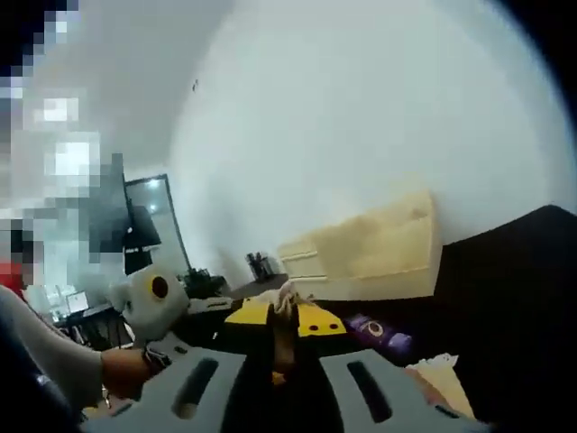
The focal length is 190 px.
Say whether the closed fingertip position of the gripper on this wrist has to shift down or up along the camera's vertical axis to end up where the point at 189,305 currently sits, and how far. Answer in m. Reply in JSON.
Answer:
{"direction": "down", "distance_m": 0.048}

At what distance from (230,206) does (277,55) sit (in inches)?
32.98

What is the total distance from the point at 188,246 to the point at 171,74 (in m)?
1.956

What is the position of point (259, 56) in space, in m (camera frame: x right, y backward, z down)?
(-0.124, -0.653, -0.742)

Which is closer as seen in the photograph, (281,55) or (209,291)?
(281,55)

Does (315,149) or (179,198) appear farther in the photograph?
(179,198)

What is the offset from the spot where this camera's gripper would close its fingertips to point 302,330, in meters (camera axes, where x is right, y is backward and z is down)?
(-0.004, 0.053, -0.004)

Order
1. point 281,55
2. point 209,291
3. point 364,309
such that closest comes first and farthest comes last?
1. point 364,309
2. point 281,55
3. point 209,291

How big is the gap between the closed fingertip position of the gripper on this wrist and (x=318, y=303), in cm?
30.0

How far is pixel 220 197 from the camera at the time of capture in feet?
3.789

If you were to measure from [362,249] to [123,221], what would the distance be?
0.839m

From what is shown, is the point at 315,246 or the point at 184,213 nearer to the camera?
the point at 315,246

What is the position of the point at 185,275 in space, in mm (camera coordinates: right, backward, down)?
(-820, -1353, 486)

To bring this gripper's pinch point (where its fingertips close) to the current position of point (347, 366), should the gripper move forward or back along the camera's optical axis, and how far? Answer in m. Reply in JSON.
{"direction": "back", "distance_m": 0.079}

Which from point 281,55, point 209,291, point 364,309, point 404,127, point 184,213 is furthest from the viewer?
point 184,213

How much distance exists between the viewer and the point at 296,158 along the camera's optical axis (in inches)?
25.59

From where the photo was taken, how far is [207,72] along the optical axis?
103.4cm

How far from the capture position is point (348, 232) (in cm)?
45.6

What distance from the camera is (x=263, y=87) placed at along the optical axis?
0.683m

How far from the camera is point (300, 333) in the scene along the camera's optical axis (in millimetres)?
72

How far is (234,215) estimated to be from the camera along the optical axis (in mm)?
1066

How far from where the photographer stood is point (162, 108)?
4.670ft

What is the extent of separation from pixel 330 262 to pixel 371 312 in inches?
5.84

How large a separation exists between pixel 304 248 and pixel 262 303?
12.23 inches

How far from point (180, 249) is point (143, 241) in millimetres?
1412

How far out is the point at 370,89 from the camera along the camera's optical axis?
0.400 meters

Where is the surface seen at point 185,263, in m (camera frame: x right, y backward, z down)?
(-1.401, -2.348, 0.667)
